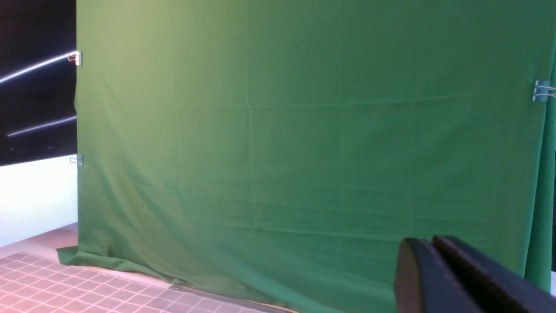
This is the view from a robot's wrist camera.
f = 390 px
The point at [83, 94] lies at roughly 101.8 cm from the camera.
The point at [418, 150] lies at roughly 70.1 cm from the camera.
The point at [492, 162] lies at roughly 65.9 cm from the camera.
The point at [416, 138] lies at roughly 70.0 cm from the camera.
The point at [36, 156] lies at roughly 119.3 cm from the camera.
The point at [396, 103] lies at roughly 70.5 cm from the camera.
